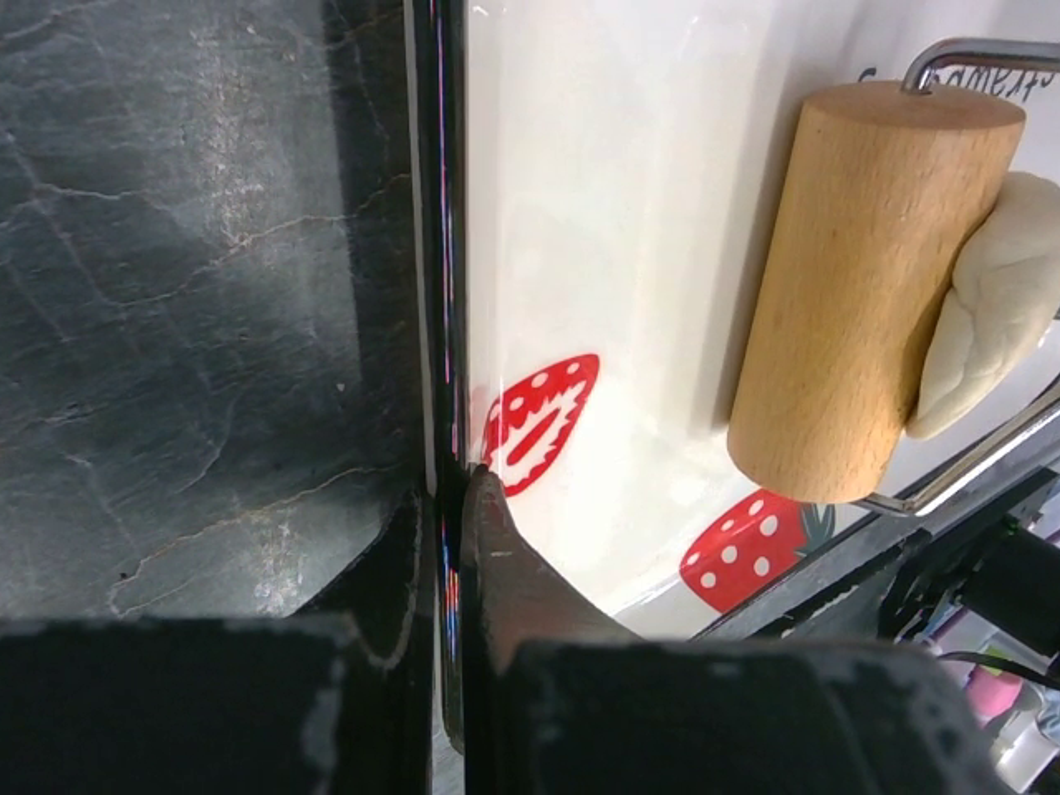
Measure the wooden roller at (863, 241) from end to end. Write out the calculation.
True size: about 9.5 cm
Endpoints: (768, 487), (921, 95)
Size in pixels = sqrt((921 - 768)^2 + (487 - 95)^2) = 421 px
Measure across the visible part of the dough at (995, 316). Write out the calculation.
True size: about 2.0 cm
Endpoints: (950, 291), (1038, 340)
Size in pixels = sqrt((1038 - 950)^2 + (340 - 291)^2) = 101 px
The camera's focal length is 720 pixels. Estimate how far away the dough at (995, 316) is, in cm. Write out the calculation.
Distance = focal length * true size / size in pixels = 720 * 2.0 / 101 = 14.3 cm
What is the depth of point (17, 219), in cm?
8.8
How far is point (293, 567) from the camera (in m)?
0.14
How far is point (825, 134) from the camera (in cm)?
14.6
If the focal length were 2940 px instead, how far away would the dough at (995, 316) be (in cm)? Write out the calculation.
Distance = focal length * true size / size in pixels = 2940 * 2.0 / 101 = 58.2 cm
